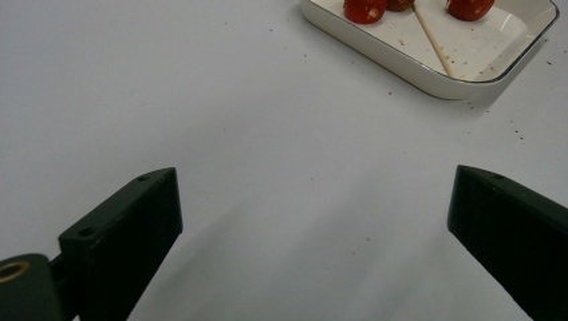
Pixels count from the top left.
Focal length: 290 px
Point x=501, y=193 and the dish at x=402, y=59: which one is nearer to the camera? Point x=501, y=193.
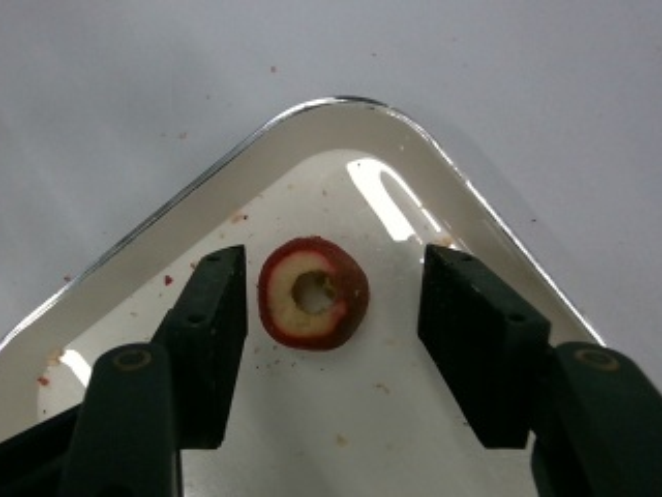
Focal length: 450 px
Point x=100, y=404 and the loose fruit slice at x=315, y=293: which one is nearer to the camera? Point x=100, y=404.
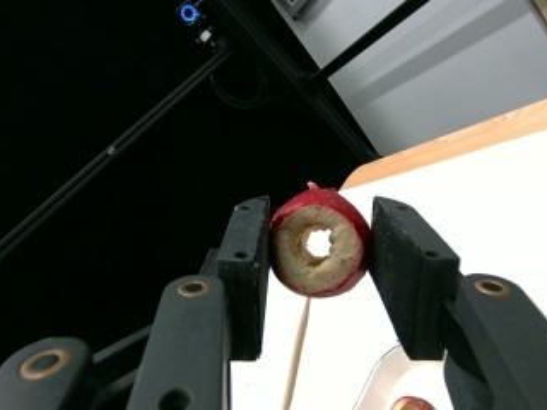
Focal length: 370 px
The table at x=544, y=187 and point x=52, y=31: which one is nearer to the camera? The table at x=544, y=187.
